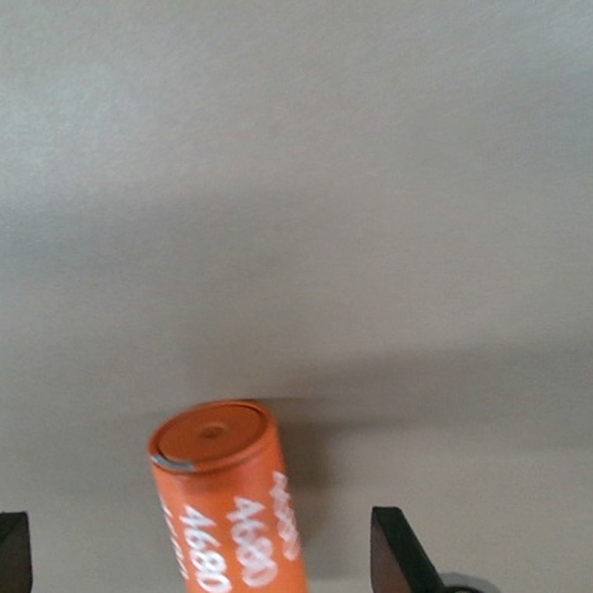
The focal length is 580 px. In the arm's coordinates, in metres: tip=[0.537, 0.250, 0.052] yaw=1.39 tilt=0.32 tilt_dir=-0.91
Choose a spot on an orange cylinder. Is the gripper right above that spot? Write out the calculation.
Orange cylinder: at (216, 461)
Going straight down, the gripper lands at: (224, 472)
Offset right in the image: about -0.003 m
Offset up in the image: about 0.004 m
Image right, in the arm's axes = (cos(yaw), sin(yaw)) = (cos(1.39), sin(1.39)) = (0.180, 0.984)
Image up, in the arm's axes = (-sin(yaw), cos(yaw)) = (-0.984, 0.180)
Move = offset right * image right + offset up * image up = -0.003 * (0.180, 0.984) + 0.004 * (-0.984, 0.180) = (-0.004, -0.002) m
New position = tip + move = (0.537, 0.250) + (-0.004, -0.002) = (0.533, 0.248) m
Length of the move = sqrt((-0.004)^2 + (-0.002)^2) = 0.004 m
Lined up (within 0.02 m)? 0.004 < 0.02, so yes
